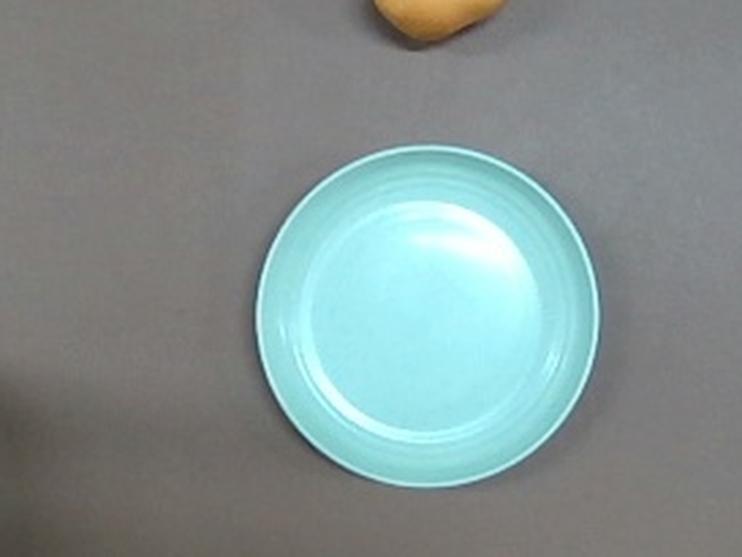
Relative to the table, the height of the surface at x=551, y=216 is 2 cm.
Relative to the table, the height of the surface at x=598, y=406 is 0 cm.
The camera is 63 cm above the table.
